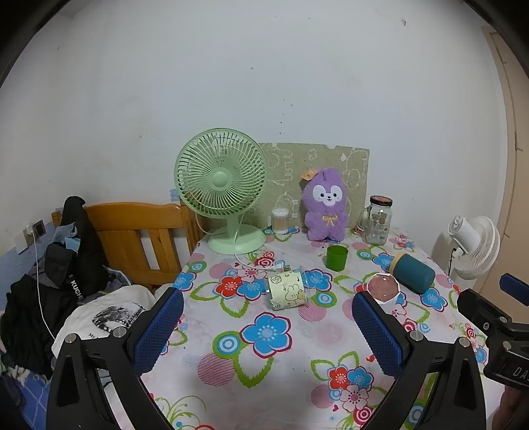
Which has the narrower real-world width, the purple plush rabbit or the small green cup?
the small green cup
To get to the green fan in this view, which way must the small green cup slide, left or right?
left
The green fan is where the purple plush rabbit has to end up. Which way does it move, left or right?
left
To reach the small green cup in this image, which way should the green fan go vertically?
down
